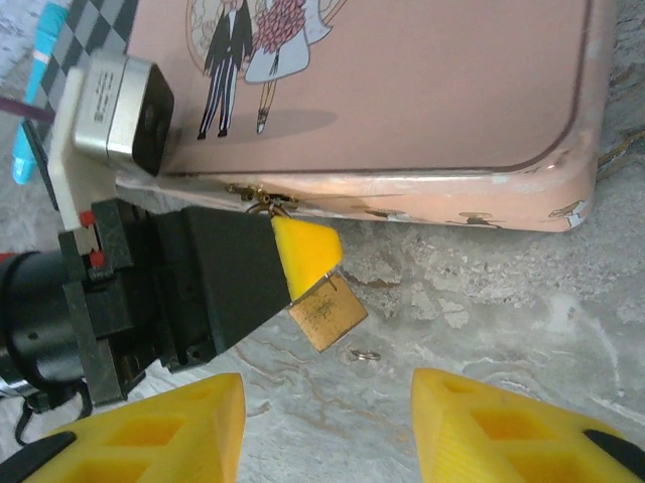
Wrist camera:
How far does the hand have to reach forward to get level with the pink tin @ (403, 91), in cm?

6.4

Give me the side offset to the pink tin @ (403, 91), measured from the fingertips. Give it in cm.

right by 2.5

Is the closest approach of the TCP's axis to the padlock @ (328, 313) within 2 centimeters? (Y/N)

N

Tell me the up/down offset of the pink tin @ (403, 91) relative to the end effector's line of sight in the wrist image. Give it in cm.

up by 6.2

how much further does the gripper need to advance to be level with the padlock @ (328, 313)
Give it in cm.

7.8

